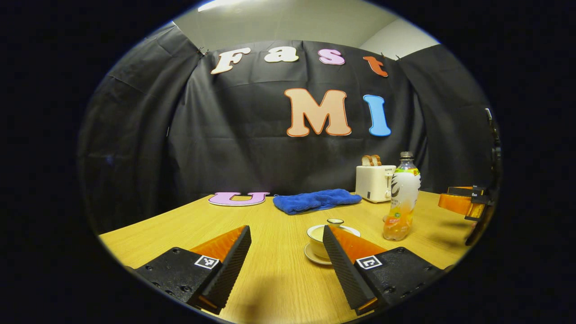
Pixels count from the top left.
Pixel 350,93: more than 0.4 m from the lens or not? (Y/N)
Y
Pixel 255,118: more than 1 m from the lens or not? (Y/N)
N
Pixel 407,170: more than 0.09 m from the lens or not? (Y/N)
Y
Pixel 345,143: more than 0.38 m from the lens or not? (Y/N)
Y
Pixel 382,209: more than 0.31 m from the lens or not? (Y/N)
Y
Pixel 242,148: more than 1 m from the lens or not? (Y/N)
N
If you stretched a string from pixel 255,118 straight to pixel 345,143, how long would it be? Report lengths in m.
About 0.507 m
how far between pixel 350,93 and pixel 382,209
Report lengths in m.
About 0.722 m
